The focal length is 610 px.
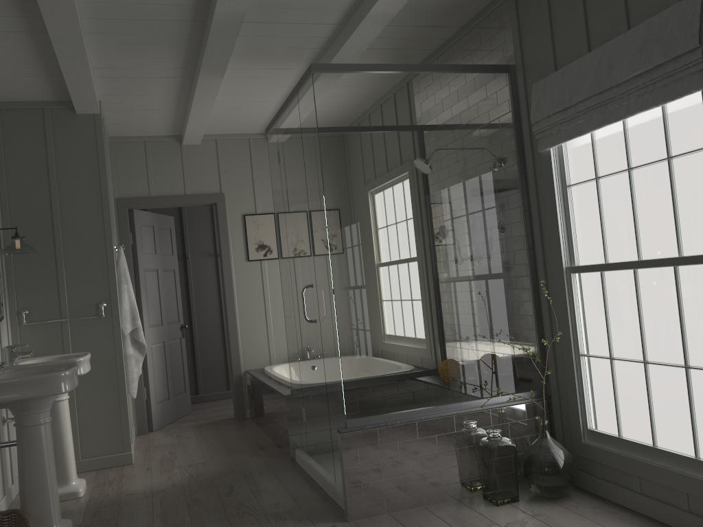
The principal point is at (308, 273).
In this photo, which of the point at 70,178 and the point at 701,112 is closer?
the point at 701,112

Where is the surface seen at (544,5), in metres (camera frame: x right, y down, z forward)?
(1.23, -1.39, 3.16)

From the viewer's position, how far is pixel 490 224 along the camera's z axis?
3406mm

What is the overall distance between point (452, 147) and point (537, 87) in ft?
1.73

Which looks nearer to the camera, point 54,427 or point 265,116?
point 54,427

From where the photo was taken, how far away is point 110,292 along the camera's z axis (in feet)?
15.1

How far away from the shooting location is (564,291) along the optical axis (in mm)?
3198

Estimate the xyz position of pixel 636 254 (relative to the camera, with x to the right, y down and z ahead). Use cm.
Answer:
(151, -9, 279)

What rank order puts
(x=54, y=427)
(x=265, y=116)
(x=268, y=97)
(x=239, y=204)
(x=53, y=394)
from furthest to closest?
(x=239, y=204), (x=265, y=116), (x=268, y=97), (x=54, y=427), (x=53, y=394)

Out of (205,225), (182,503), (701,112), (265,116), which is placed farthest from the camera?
(205,225)

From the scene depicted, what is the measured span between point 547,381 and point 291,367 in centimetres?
167

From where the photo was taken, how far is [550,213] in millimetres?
3254

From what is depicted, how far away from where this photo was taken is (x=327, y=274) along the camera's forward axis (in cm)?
321

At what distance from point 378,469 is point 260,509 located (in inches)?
29.1

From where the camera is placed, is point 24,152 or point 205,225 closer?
point 24,152

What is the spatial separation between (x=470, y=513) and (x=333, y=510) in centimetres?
71

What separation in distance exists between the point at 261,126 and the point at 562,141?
10.9 feet

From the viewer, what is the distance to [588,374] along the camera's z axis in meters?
3.12

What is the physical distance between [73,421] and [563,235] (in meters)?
3.59

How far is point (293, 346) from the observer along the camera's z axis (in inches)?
162

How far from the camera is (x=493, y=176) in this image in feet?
11.3

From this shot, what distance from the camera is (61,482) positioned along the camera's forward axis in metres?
3.90

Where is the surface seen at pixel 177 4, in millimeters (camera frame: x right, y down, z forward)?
(-705, -1443, 3259)
